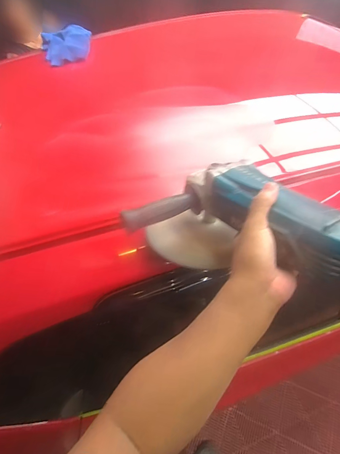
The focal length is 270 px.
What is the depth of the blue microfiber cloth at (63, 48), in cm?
98.5
